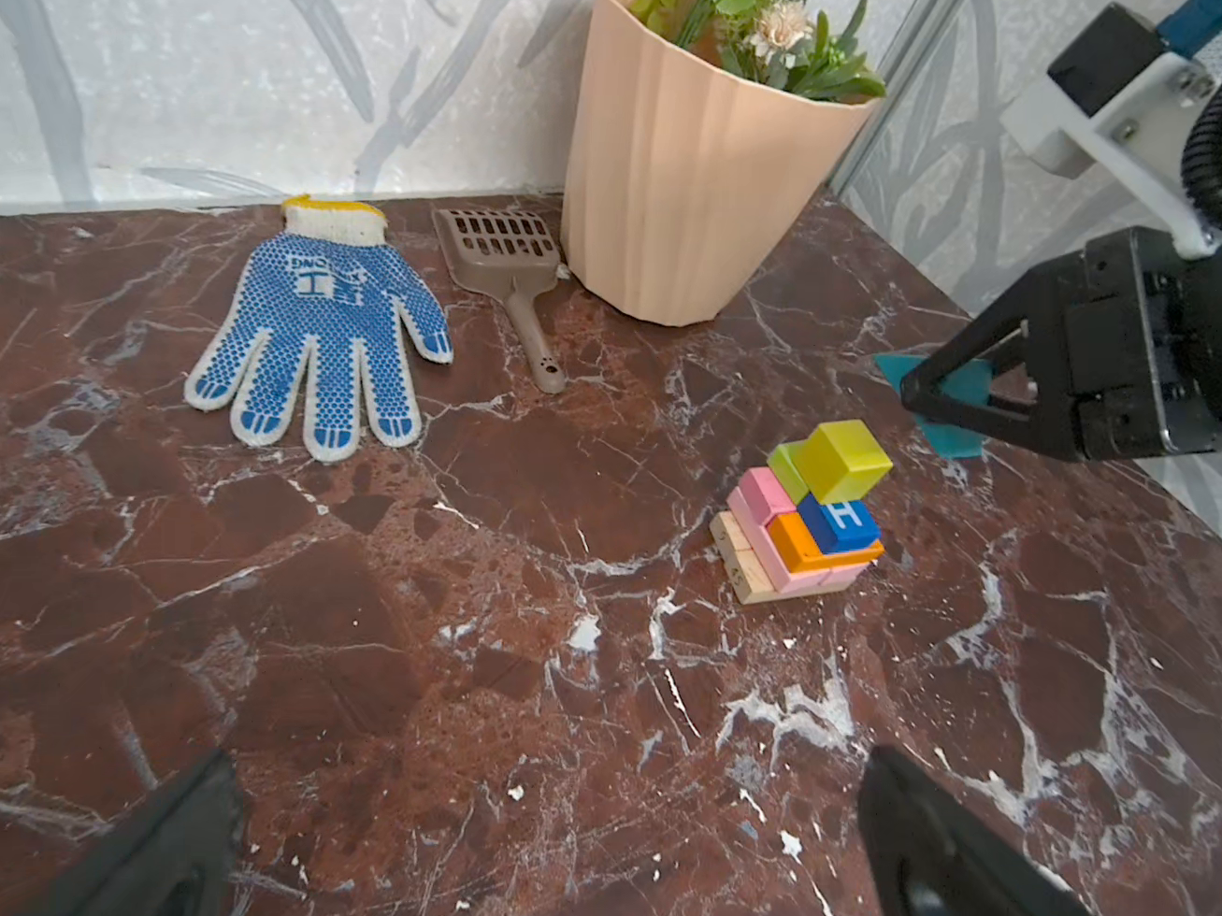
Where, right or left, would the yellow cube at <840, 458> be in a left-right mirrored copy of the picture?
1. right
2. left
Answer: 2
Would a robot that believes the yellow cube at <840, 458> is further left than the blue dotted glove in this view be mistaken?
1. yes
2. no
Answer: 1
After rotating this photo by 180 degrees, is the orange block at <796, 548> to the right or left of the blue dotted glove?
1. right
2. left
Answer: 2
